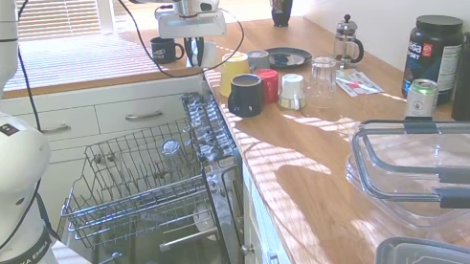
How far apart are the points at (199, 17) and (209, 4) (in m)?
0.055
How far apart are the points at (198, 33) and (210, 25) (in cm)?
4.5
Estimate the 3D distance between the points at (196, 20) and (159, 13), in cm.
11.5
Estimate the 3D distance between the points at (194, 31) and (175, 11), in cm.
7.8
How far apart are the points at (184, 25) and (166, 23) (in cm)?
5.5
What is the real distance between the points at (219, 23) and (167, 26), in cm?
15.8
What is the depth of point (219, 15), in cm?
103.5
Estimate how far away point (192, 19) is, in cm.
106.4
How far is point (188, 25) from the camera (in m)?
1.073
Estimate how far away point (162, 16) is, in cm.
107.5
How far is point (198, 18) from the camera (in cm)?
105.9
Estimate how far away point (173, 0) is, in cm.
93.2
